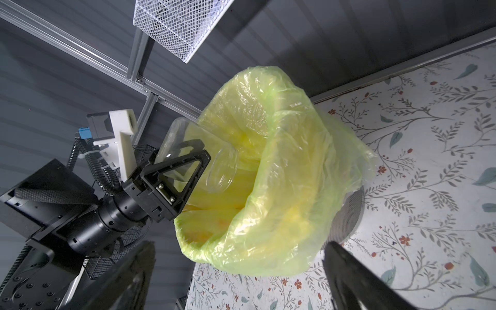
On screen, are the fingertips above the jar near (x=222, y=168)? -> No.
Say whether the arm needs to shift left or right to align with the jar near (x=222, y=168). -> Left.
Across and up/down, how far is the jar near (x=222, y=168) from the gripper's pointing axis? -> 2.8 cm to the left, then 4.9 cm down.
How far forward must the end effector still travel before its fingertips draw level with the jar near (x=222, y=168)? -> Approx. 16.1 cm.
